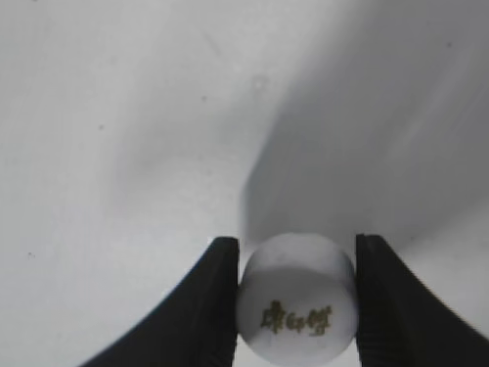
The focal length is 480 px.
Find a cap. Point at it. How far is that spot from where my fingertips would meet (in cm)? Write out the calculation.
Where the fingertips would meet: pixel (298, 272), depth ~ 12.1 cm
Cap: pixel (298, 299), depth ~ 10.4 cm
Forward = object depth - fingertip depth = 10.4 - 12.1 = -1.7 cm
Right of the fingertips ~ 0.0 cm
Down from the fingertips ~ 0.2 cm
Total distance = sqrt(forward**2 + right**2 + down**2) = sqrt((-1.7)**2 + 0.0**2 + 0.2**2) = 1.7 cm
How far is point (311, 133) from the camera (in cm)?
11.9
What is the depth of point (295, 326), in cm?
10.4
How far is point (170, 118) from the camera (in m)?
0.12
